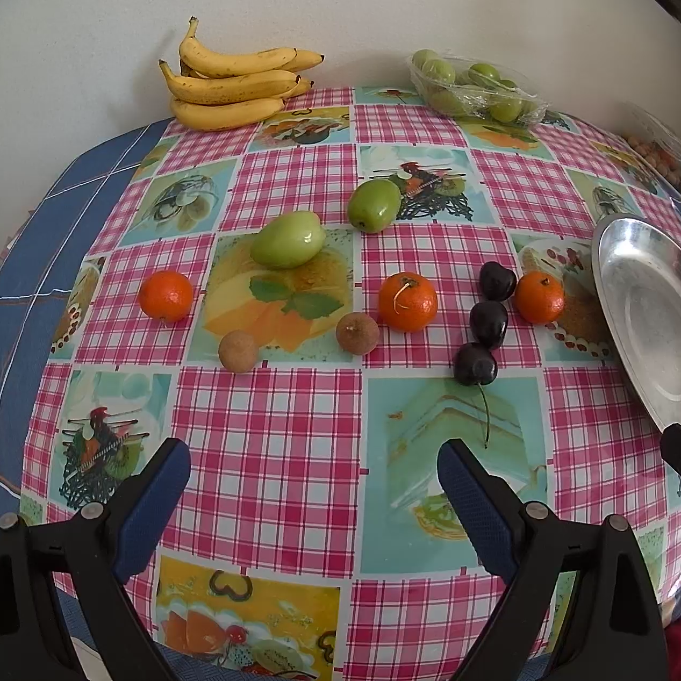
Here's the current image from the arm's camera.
Which way, right or left, should you tell someone standing behind the camera and facing the same way to turn so the brown round fruit located at (237, 349) is straight ahead? left
If this photo were printed on thin paper and viewed through the back against a light, would the brown round fruit located at (237, 349) appear to the left or right of the brown kiwi-like fruit located at (356, 332)? right
